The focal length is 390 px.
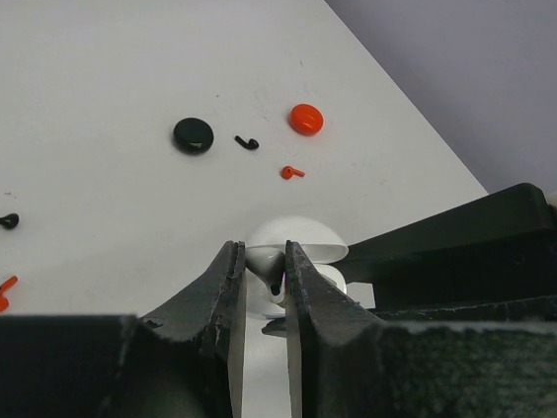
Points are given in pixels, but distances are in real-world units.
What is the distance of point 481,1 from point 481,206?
567 millimetres

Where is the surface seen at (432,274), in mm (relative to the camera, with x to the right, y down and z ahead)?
(76, 32, 195)

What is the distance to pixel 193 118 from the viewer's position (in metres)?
0.472

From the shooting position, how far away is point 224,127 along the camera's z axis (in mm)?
505

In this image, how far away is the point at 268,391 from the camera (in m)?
0.365

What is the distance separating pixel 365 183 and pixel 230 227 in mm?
215

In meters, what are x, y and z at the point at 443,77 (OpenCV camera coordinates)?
(0.285, -0.227, 0.670)

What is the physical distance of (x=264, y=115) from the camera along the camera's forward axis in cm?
54.2

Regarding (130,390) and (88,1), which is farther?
(88,1)

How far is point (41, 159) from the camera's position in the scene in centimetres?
39.7

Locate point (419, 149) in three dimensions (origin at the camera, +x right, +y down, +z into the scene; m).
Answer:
(0.225, -0.095, 0.624)

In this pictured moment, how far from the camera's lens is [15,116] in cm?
41.0

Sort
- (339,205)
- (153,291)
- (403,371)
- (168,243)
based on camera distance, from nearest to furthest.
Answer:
(403,371)
(153,291)
(168,243)
(339,205)

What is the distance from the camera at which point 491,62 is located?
0.604 meters

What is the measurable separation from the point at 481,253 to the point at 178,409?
0.163 meters

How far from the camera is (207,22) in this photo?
60.0 cm

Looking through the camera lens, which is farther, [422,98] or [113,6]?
[422,98]

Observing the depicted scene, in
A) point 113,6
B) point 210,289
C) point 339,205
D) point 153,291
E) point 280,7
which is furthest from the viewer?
point 280,7

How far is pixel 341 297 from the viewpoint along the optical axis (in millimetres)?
92

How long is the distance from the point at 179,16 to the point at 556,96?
22.25 inches

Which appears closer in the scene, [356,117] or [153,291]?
[153,291]

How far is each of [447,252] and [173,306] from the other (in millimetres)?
132

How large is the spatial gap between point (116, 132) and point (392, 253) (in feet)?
1.236
